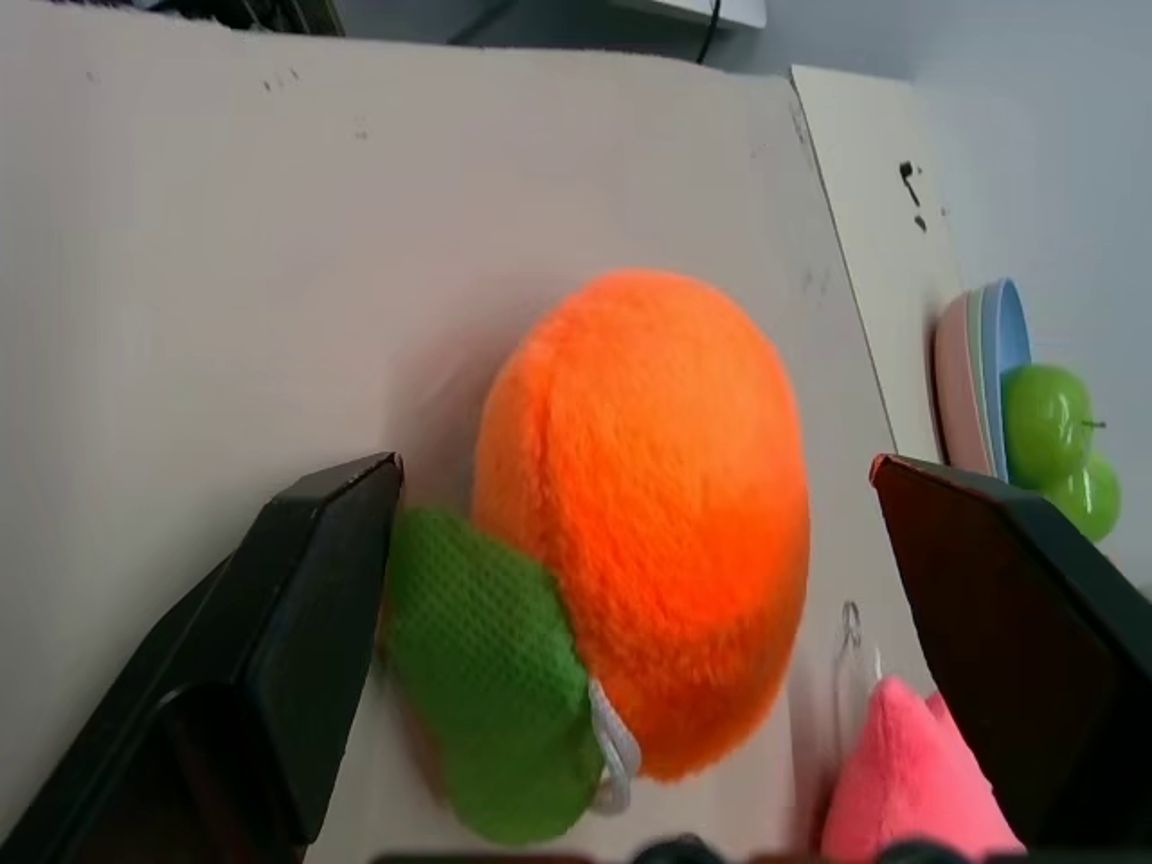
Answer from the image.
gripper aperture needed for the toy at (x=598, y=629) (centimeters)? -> Something like 6.6 centimeters.
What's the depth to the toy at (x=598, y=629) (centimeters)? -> It's roughly 8.6 centimeters from the lens.
